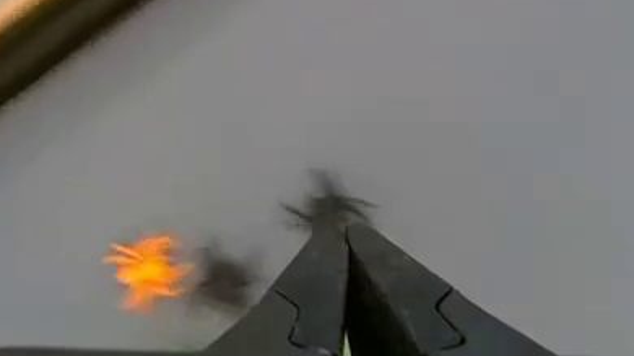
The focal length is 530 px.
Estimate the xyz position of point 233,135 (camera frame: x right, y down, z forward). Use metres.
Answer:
(-0.034, -0.017, 0.209)

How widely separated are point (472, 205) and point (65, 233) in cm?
16.0

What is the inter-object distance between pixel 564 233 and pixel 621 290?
29 mm

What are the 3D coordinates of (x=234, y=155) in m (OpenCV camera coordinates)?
(-0.033, -0.009, 0.208)

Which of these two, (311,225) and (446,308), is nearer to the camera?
(446,308)

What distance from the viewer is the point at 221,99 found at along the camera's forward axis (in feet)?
0.689

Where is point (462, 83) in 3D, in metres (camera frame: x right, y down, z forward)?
(0.057, -0.038, 0.213)

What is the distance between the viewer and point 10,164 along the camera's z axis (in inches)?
8.05

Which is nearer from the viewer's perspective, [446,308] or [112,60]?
[446,308]

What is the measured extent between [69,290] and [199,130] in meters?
0.081

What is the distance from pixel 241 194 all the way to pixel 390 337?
143 millimetres

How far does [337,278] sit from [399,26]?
6.22 inches

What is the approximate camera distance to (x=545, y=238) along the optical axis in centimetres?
21.0

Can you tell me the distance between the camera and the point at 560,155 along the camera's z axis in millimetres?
212

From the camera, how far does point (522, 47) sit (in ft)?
0.706

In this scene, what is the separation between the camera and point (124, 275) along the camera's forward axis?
0.203 metres

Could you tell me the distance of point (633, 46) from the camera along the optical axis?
0.217 metres

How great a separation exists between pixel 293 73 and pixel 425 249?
3.40 inches

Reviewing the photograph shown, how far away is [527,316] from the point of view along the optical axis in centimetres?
20.7

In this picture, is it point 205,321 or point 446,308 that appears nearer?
point 446,308

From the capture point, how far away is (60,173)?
0.205 m
